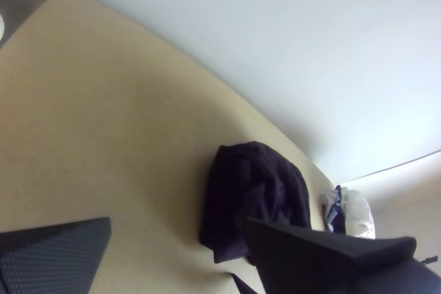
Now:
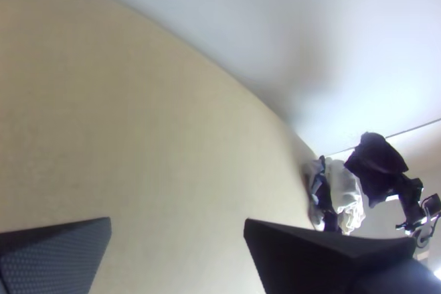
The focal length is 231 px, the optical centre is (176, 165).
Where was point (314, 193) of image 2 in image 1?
[330, 222]
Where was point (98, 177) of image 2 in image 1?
[143, 216]
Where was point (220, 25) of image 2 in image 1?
[249, 61]
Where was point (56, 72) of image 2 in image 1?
[101, 111]
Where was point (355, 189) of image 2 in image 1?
[369, 219]
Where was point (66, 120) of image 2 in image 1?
[113, 161]
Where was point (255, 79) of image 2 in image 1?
[278, 112]
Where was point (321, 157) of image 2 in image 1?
[337, 187]
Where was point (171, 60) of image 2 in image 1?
[205, 99]
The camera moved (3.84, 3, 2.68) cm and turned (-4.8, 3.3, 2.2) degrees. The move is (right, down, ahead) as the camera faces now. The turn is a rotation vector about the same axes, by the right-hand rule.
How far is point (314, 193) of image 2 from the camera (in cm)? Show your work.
In image 1: (330, 222)
Lens distortion: too large to triangulate
Estimated depth ≈ 69.0 cm
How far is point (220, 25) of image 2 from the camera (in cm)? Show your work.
In image 1: (249, 61)
Lens distortion: too large to triangulate
Estimated depth ≈ 52.0 cm
